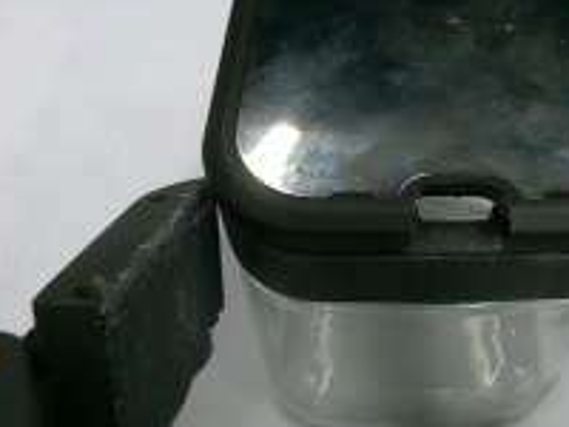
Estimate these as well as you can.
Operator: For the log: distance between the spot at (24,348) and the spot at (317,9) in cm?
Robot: 5.9 centimeters
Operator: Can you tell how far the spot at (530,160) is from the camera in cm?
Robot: 7.3 centimeters
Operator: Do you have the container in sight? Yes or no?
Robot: Yes
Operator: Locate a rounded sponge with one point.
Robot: Rounded sponge not found
